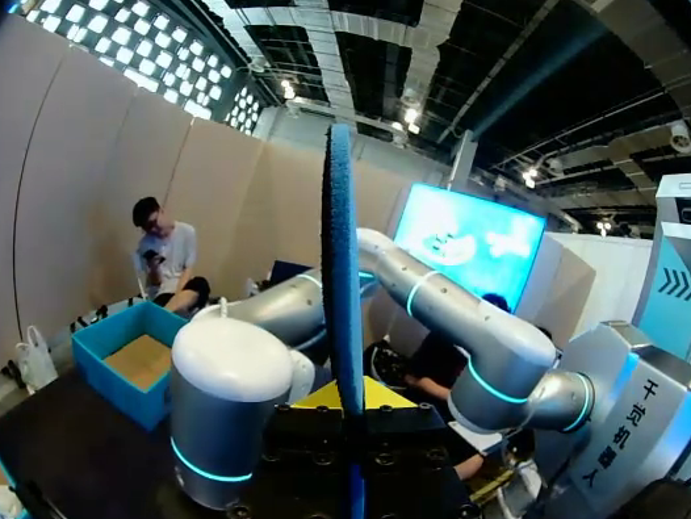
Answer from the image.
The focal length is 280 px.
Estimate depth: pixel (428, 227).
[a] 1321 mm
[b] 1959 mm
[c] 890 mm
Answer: b
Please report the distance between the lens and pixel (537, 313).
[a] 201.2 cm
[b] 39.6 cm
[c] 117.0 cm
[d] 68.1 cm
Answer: a
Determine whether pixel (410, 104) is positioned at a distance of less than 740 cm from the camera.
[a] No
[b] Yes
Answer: b
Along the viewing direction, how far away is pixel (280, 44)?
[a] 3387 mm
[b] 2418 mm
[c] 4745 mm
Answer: c
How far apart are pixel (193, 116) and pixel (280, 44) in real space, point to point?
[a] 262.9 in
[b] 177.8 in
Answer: b
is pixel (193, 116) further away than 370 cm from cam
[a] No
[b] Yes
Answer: a
